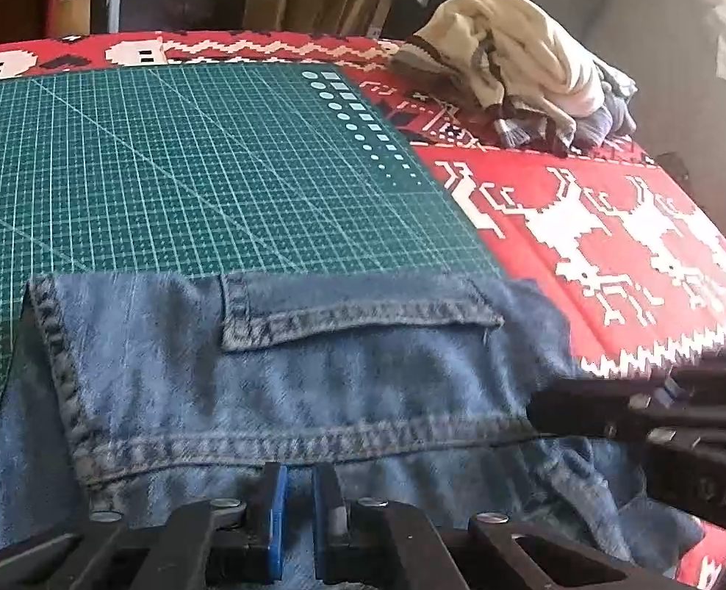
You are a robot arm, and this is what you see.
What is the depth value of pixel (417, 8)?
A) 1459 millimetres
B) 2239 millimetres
A
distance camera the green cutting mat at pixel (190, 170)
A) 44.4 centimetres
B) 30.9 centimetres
B
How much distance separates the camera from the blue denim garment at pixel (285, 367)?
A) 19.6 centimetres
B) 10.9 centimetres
A
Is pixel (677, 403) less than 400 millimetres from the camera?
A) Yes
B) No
A
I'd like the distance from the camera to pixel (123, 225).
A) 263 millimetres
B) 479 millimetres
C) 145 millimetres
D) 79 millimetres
A
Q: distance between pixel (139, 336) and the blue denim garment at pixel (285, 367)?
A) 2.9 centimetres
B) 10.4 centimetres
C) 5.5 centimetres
C
